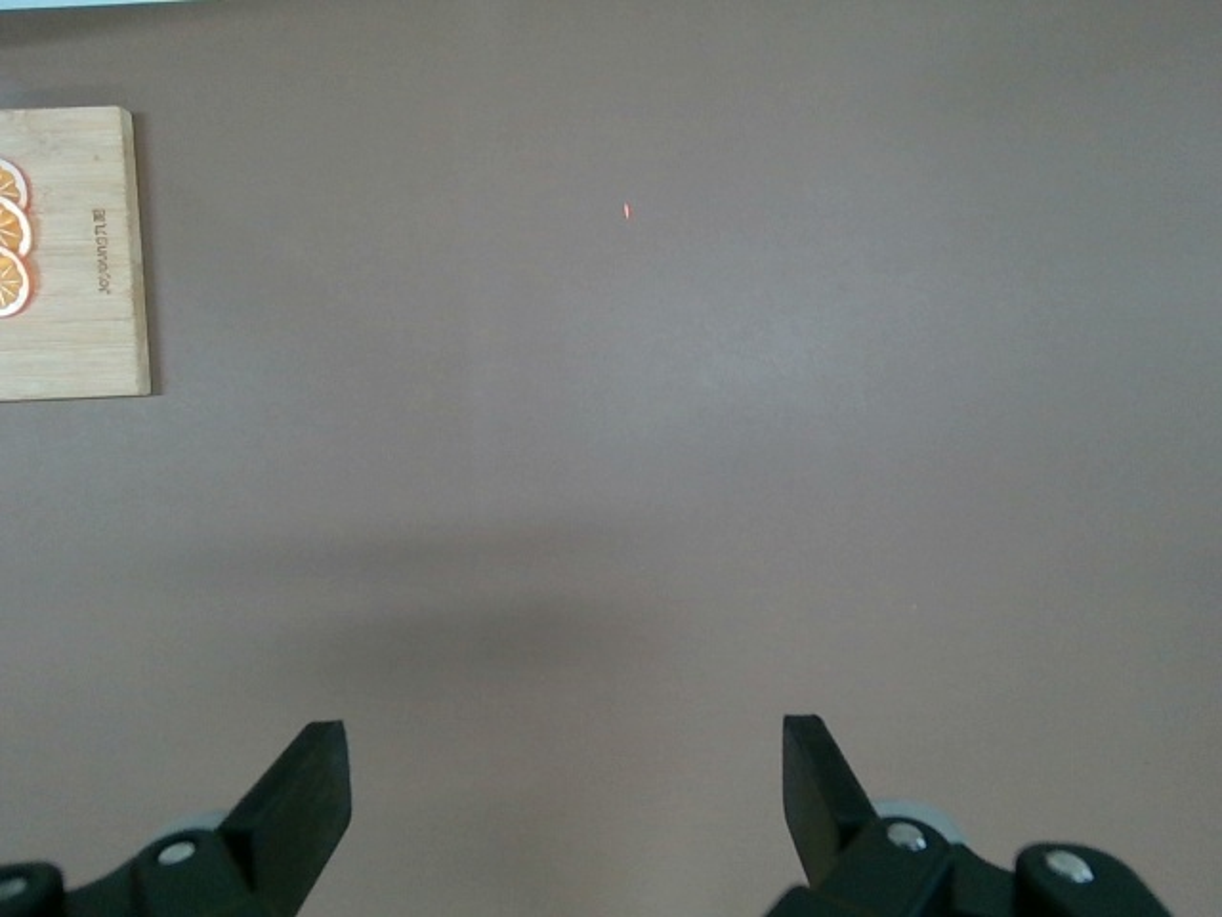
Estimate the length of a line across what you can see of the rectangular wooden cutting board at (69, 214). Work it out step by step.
Actual span ≈ 23.5 cm
Endpoints: (66, 110), (75, 397)
Span in pixels = sqrt((75 - 66)^2 + (397 - 110)^2) = 287 px
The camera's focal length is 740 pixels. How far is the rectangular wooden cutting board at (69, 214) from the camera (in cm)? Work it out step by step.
Distance from the camera = focal length * actual span / span in pixels = 740 * 23.5 / 287 = 60.6 cm
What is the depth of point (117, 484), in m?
0.641
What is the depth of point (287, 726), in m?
0.652
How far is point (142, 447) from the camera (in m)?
0.638
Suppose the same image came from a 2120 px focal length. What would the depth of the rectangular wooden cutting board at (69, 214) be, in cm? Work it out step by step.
Distance from the camera = focal length * actual span / span in pixels = 2120 * 23.5 / 287 = 173.6 cm
